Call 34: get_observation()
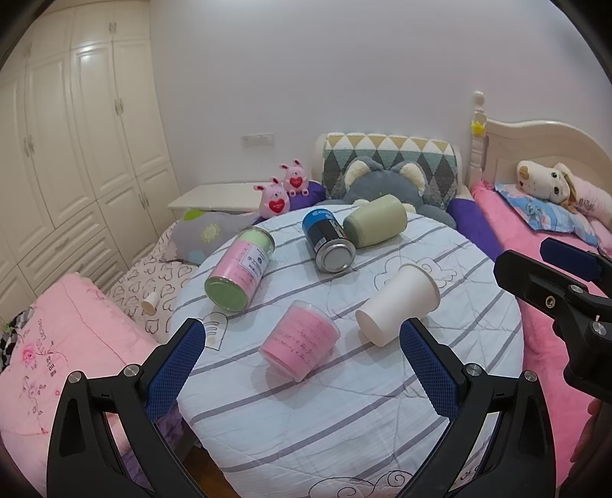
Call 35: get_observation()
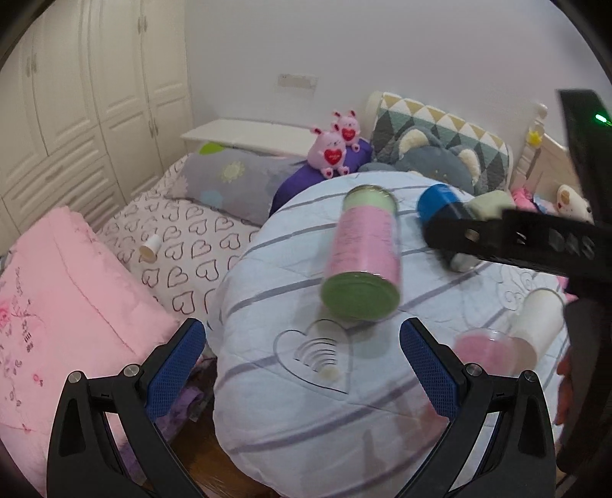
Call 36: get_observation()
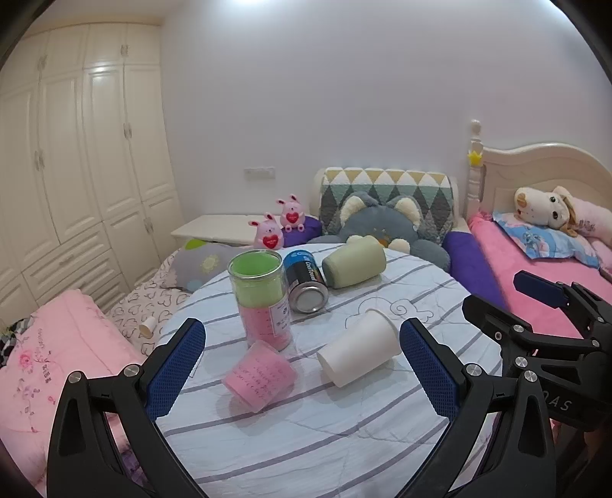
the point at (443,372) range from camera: 0.065 m
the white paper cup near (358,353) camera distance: 0.234 m
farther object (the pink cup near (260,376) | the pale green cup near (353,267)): The pale green cup
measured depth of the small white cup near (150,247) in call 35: 0.749 m
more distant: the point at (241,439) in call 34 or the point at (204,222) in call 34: The point at (204,222) in call 34
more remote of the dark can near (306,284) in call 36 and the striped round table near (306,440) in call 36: The dark can
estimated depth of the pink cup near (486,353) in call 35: 0.122 m
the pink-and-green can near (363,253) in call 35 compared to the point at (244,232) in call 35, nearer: The pink-and-green can near (363,253) in call 35
